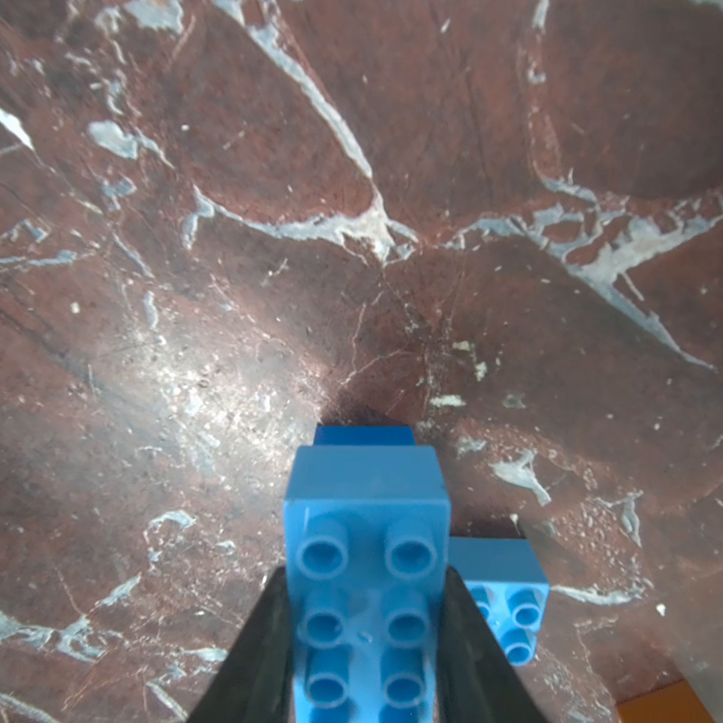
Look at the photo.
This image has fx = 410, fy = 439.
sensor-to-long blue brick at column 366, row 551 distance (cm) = 8
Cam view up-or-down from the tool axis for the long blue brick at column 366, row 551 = up
